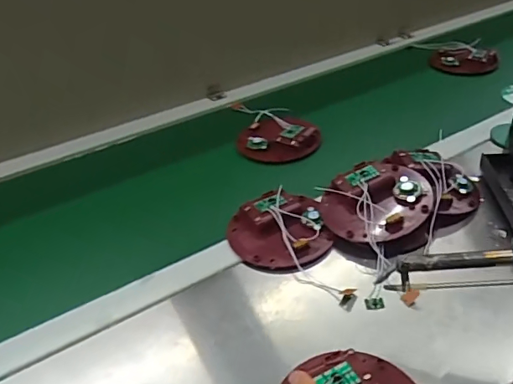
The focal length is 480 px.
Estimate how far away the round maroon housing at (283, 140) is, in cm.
69.3
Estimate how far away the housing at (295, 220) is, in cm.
52.8
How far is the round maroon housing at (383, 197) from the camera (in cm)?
53.7
